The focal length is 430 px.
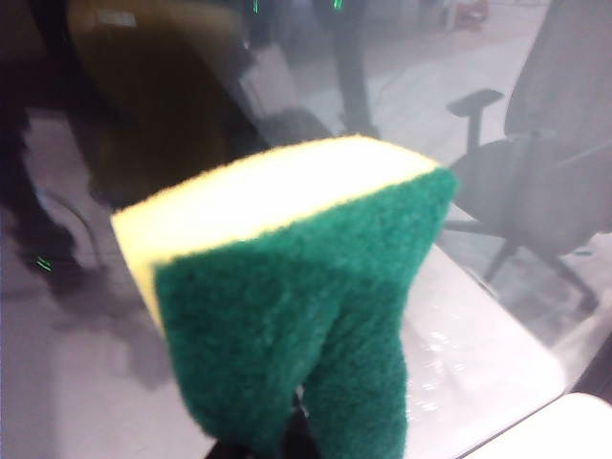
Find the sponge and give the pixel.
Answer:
(296, 306)

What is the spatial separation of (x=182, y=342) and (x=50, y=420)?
726 millimetres

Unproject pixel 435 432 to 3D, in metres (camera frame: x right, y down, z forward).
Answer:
(0.170, 0.283, 0.610)

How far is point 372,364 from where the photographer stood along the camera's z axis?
99mm

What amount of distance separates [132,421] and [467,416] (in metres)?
0.485

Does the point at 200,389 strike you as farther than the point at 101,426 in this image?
No

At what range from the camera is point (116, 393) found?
67.0cm

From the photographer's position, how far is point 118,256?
2.900 ft

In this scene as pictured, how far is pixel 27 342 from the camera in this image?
2.430 ft

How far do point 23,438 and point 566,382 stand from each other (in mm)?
804

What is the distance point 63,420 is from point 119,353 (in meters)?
0.120

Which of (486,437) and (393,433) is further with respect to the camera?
(486,437)

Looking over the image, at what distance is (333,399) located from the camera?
0.326 feet

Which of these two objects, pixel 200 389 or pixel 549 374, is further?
pixel 549 374

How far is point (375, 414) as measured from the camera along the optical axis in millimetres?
106

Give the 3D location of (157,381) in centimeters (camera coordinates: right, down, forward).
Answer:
(-24.5, 23.5, 68.2)

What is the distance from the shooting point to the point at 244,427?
79 mm

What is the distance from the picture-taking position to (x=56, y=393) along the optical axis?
674mm
